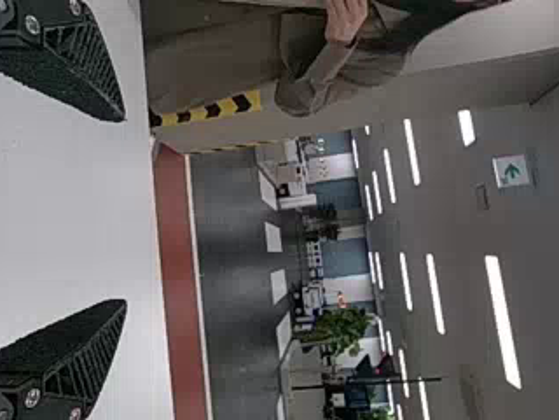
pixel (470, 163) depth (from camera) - 4.10 metres.
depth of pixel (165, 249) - 2.68 metres.
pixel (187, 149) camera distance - 2.94 metres.
